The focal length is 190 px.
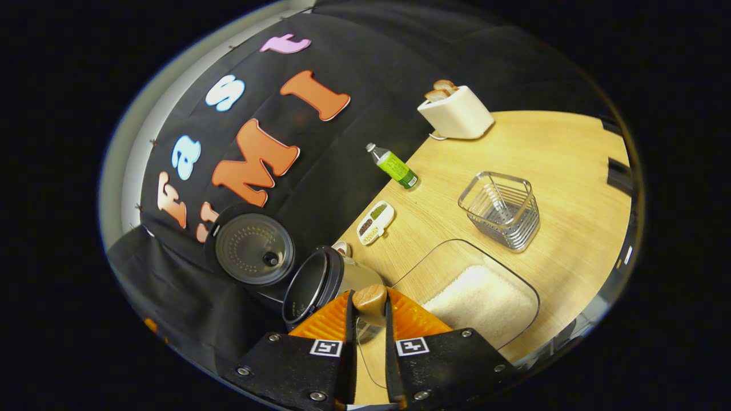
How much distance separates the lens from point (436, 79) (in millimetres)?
612

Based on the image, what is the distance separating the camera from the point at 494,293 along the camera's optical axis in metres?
0.176

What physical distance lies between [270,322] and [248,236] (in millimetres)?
881

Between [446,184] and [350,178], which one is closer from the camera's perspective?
[446,184]

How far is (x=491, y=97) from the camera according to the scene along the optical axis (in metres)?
0.544

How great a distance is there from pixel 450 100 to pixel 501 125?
17.5 cm

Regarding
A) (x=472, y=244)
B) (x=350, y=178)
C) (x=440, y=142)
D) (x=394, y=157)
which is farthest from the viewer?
(x=350, y=178)

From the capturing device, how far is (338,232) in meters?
0.856

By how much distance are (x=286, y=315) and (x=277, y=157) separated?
0.652 metres

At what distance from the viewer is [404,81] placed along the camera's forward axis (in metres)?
0.610

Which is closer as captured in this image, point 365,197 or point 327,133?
point 327,133

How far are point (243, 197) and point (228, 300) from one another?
2.350 feet

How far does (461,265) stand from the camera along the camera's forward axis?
0.855 feet

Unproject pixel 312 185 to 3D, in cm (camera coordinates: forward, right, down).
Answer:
(74.3, -23.0, -11.9)

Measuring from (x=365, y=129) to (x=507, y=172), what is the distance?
57.4 cm

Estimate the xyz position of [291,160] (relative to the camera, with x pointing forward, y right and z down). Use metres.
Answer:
(0.681, -0.307, -0.229)

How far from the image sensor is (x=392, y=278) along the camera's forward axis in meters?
0.371

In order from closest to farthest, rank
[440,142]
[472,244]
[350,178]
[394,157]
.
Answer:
[472,244], [394,157], [440,142], [350,178]

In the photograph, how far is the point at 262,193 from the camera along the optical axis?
71.0cm

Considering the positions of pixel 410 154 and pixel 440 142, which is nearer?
pixel 440 142

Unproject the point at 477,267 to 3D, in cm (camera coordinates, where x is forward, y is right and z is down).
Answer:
(23.2, 17.0, 10.0)

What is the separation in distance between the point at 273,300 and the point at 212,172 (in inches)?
39.23

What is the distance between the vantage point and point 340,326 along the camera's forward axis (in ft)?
0.268
